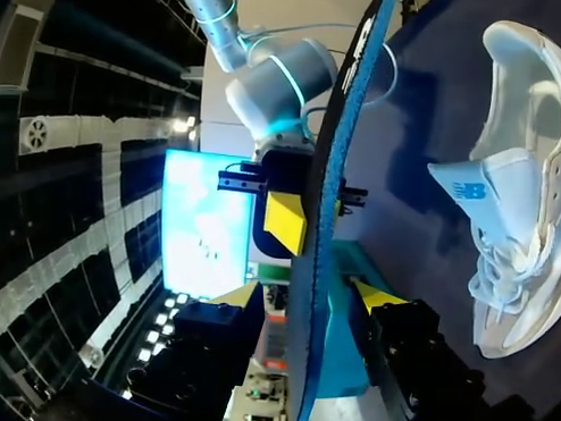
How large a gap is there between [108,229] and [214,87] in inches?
157.29

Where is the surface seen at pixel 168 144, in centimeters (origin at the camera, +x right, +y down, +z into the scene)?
(-298.3, -165.7, 567.2)

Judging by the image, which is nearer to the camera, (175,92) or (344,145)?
(344,145)

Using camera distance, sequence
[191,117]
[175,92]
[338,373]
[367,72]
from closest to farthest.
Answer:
[367,72] → [338,373] → [175,92] → [191,117]

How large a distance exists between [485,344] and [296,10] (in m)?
2.441

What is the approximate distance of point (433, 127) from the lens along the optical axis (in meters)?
0.341

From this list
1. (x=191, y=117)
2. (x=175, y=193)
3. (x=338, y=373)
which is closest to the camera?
(x=338, y=373)

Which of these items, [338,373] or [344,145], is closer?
[344,145]

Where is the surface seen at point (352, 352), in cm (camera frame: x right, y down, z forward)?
(13.1, 28.1, 39.5)

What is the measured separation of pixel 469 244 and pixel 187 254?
1.644m

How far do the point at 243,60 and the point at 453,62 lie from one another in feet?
1.690

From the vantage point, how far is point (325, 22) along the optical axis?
1.659 meters

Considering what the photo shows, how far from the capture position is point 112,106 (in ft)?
11.597

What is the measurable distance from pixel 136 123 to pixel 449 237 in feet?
18.657

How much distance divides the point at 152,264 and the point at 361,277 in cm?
651.4

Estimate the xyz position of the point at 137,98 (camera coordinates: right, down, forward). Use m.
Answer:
(-3.202, -2.339, 4.161)

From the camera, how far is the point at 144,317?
5195 millimetres

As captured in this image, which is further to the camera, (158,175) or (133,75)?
(158,175)

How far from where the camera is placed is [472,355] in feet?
0.589

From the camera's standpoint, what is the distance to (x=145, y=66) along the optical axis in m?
4.060

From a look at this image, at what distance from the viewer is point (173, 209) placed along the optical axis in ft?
5.075

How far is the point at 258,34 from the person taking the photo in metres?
0.497

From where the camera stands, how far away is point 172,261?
1.589m
